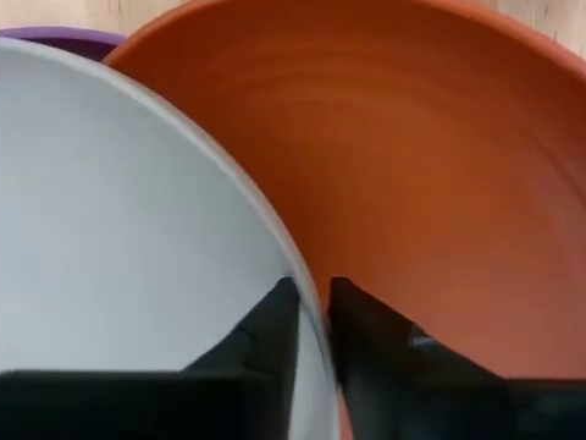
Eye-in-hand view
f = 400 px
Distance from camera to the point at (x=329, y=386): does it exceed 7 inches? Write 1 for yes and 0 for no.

0

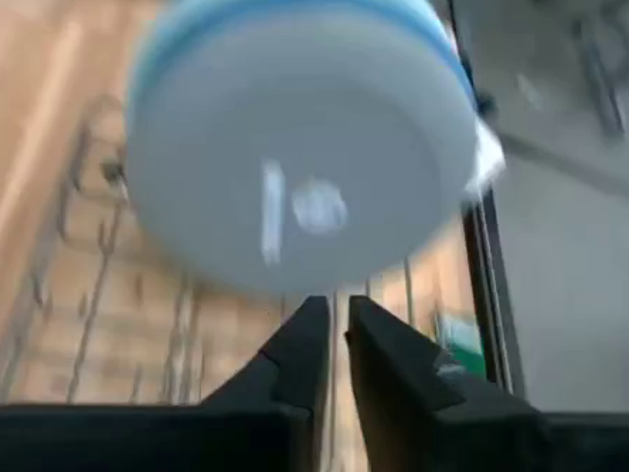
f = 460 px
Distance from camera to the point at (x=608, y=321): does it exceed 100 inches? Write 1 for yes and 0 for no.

0

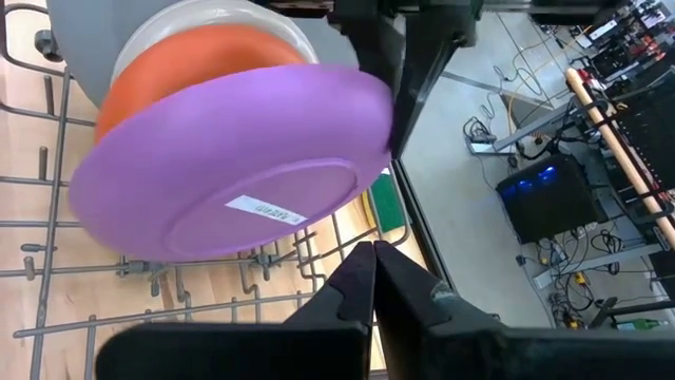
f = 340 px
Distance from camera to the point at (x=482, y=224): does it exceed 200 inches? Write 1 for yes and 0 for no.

0

